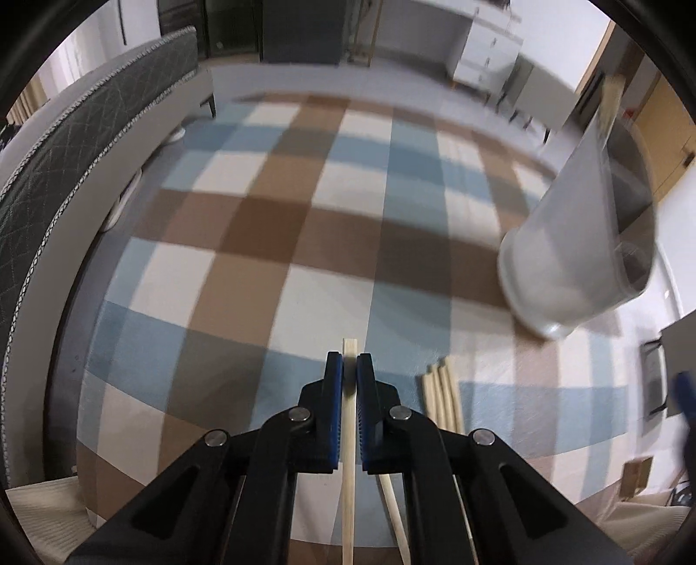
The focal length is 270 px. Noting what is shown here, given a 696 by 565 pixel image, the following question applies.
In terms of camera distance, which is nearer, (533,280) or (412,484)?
(412,484)

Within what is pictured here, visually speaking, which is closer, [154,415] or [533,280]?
[154,415]

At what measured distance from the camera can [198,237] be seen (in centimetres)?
20.8

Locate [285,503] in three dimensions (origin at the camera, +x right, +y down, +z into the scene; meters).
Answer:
(-0.014, 0.047, 0.046)

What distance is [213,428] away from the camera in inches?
5.96

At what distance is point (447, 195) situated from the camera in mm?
263

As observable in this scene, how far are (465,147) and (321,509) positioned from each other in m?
0.44

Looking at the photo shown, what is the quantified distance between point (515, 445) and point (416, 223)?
219 mm

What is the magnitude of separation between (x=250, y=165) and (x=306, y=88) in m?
1.14

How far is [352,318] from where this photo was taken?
0.641 feet

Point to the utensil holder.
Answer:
(579, 244)

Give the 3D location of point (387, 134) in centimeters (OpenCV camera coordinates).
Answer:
(5.2, -20.9, 29.9)

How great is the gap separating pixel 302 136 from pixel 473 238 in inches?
8.95

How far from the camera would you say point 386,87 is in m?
1.10

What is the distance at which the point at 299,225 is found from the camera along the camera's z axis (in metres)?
0.22

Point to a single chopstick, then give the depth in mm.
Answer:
(348, 456), 125 mm

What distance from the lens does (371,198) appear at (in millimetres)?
245

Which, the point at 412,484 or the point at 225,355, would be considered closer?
the point at 412,484

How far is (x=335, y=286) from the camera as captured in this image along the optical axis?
0.20m
